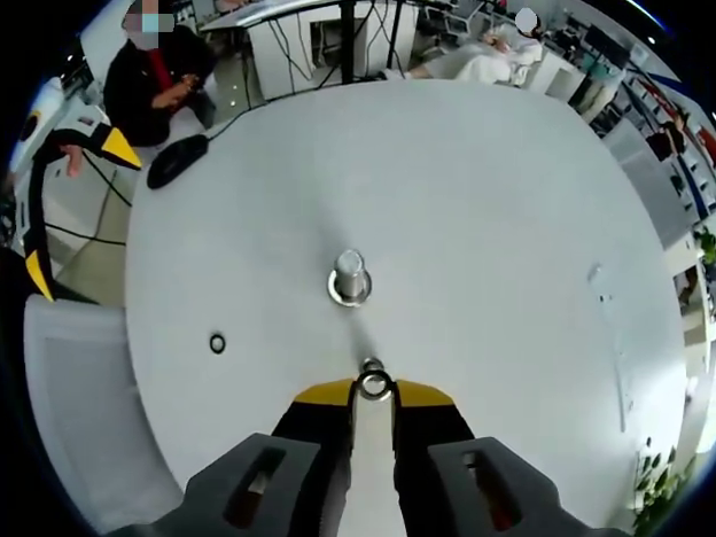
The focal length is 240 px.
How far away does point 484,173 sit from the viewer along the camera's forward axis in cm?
26.1

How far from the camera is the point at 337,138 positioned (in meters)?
0.270

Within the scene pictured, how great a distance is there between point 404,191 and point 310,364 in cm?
19.0

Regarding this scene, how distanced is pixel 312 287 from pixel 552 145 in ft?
1.616

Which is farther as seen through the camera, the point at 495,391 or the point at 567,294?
the point at 567,294

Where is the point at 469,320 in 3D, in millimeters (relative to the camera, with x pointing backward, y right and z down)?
(-198, 100, 46)

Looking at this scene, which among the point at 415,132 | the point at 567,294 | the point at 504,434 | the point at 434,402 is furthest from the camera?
the point at 415,132

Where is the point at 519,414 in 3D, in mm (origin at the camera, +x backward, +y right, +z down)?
(-165, 155, 140)

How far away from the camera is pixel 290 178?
0.809 ft

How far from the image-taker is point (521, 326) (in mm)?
196

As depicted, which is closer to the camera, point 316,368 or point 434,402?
point 434,402

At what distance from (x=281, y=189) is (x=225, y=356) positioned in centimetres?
17.4

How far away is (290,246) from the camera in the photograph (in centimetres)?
21.9

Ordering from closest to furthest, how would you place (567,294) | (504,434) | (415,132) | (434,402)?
(434,402) < (504,434) < (567,294) < (415,132)

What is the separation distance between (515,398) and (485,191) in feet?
0.753

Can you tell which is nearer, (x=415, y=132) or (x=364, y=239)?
(x=364, y=239)

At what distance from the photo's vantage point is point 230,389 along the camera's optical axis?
6.79 inches

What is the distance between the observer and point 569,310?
0.664ft

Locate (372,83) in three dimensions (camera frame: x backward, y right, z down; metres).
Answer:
(-0.324, 0.022, -0.313)

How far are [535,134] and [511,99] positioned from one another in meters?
0.125

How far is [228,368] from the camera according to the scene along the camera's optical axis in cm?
17.9

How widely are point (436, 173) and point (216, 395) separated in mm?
320

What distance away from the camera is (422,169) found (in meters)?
0.256
